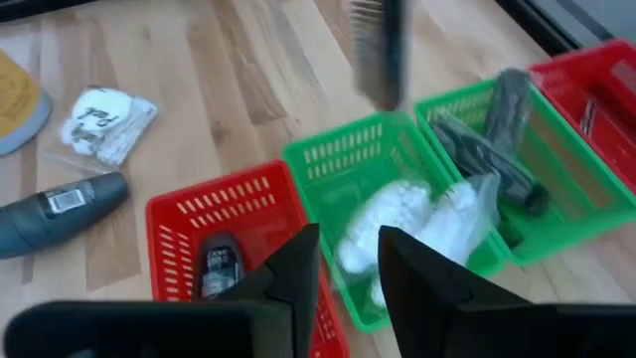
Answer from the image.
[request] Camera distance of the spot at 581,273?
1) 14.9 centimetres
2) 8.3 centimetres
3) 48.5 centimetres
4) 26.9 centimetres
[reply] 4
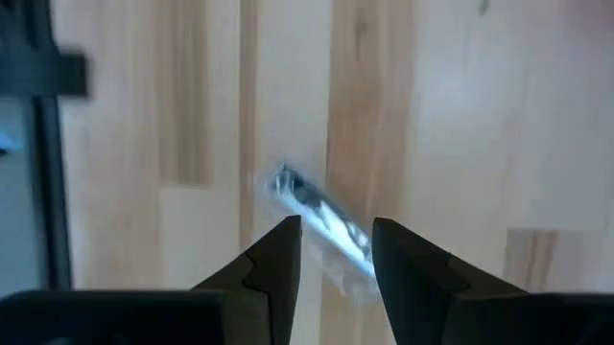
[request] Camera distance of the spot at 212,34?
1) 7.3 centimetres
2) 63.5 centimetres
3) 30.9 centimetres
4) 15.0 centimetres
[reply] 4
